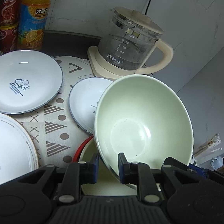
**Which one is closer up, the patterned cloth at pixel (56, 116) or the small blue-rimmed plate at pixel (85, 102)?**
patterned cloth

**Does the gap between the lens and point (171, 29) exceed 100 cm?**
No

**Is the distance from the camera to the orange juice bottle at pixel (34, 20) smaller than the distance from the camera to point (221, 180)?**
No

